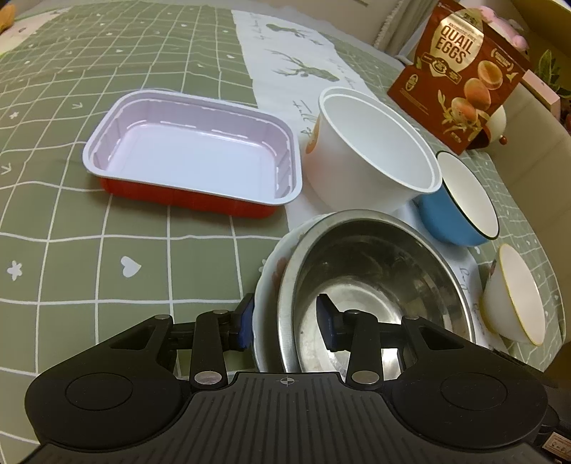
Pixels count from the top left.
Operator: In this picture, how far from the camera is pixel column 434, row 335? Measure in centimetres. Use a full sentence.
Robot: Pixel column 434, row 335 appears at a camera distance of 7.9 cm.
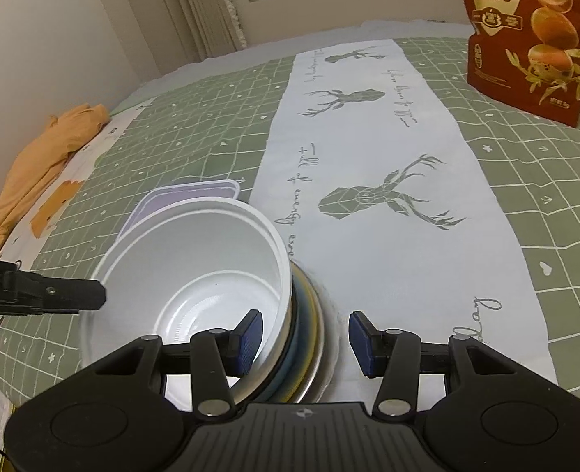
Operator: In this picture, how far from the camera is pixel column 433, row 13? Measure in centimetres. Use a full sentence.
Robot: Pixel column 433, row 13 appears at a camera distance of 145.3 cm.
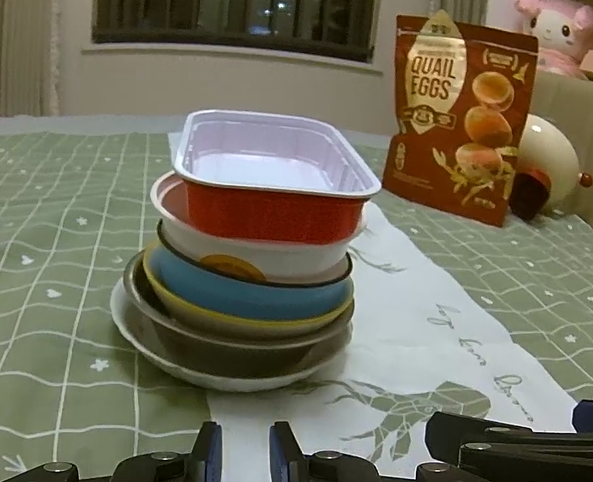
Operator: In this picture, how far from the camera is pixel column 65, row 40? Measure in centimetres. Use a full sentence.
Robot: Pixel column 65, row 40 appears at a camera distance of 208.5 cm.
